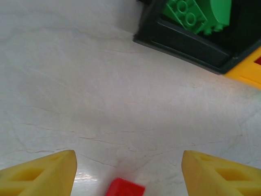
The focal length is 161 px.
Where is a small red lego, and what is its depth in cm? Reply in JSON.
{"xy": [124, 188], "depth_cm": 17.7}
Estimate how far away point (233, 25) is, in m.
0.183
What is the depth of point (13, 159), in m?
0.147
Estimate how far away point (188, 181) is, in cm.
8.4
